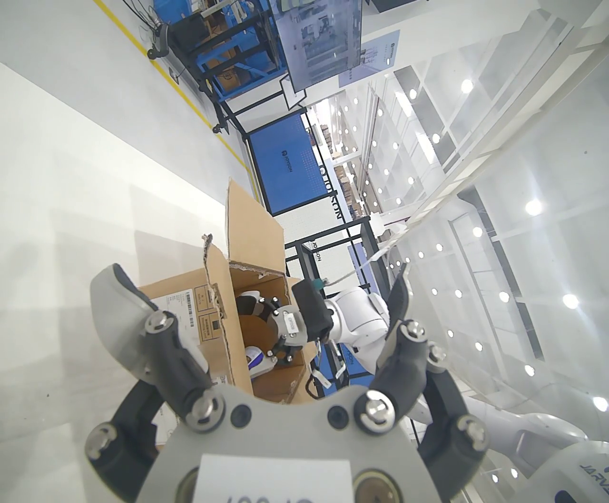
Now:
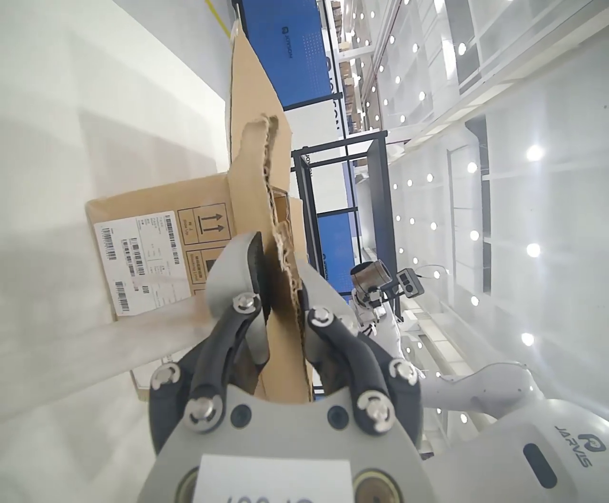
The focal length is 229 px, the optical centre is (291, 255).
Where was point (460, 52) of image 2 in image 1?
[435, 141]
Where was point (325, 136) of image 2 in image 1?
[326, 225]
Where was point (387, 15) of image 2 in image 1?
[366, 127]
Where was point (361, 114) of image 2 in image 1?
[361, 203]
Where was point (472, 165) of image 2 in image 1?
[477, 229]
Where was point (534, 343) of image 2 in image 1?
[607, 406]
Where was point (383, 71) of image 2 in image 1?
[372, 168]
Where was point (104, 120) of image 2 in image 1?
[149, 236]
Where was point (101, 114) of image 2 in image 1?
[146, 232]
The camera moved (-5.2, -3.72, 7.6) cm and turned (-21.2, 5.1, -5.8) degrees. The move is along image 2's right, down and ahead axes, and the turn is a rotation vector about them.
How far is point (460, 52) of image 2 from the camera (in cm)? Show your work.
Match in image 1: (435, 141)
Lens distortion: too large to triangulate
Depth ≈ 349.0 cm
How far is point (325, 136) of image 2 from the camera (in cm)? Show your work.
Match in image 1: (326, 225)
Lens distortion: small
Corrected for the turn = (326, 225) rotated by (21.2, -5.1, 5.8) degrees = (316, 134)
Parallax in x = 316 - 325 = -9 px, too small to triangulate
Depth ≈ 286.7 cm
